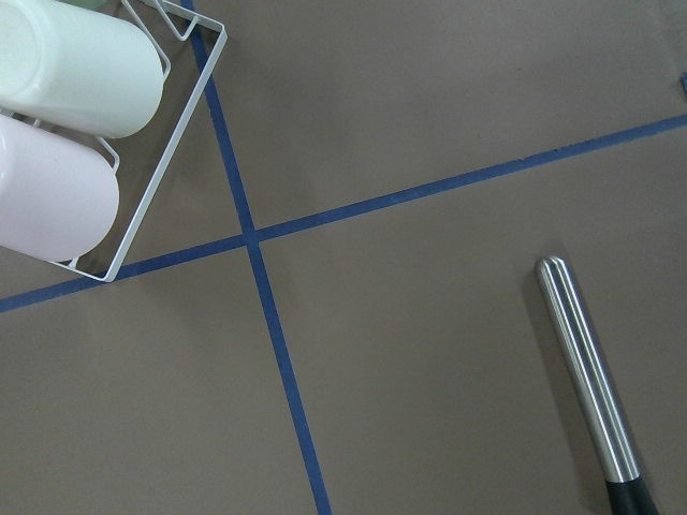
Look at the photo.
From the camera, how far is the point at <498, 481>, in inches?
15.1
From the camera, how far is the point at <596, 425>, in inches?
14.9
From the camera, how far is the point at <24, 150>, in inches?
9.5
From the camera, how far is the point at <451, 295>, in inches?
15.8
From the camera, how far is the point at <39, 305>, in inches?
15.0
From the camera, how far is the point at <187, 328>, in inches?
15.2
Report the depth value at the point at <350, 248>. (Unit: inches)
15.8
